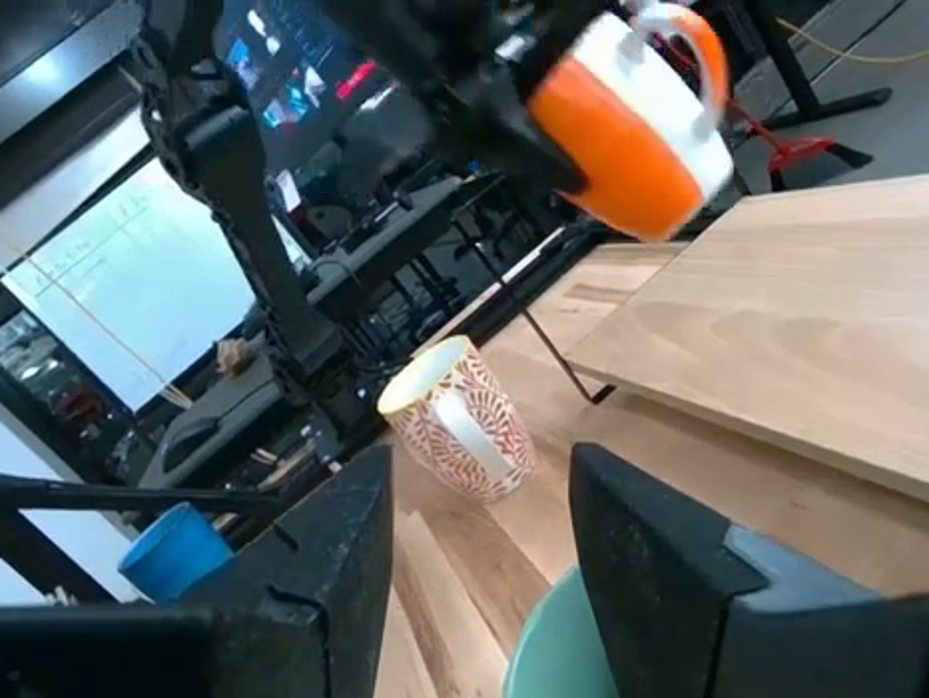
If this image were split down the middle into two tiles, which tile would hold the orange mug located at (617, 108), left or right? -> Right.
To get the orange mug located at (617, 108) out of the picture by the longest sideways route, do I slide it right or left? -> Left.
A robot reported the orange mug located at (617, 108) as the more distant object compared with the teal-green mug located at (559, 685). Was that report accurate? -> Yes.
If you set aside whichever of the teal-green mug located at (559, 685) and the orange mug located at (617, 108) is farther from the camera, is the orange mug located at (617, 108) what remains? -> No.
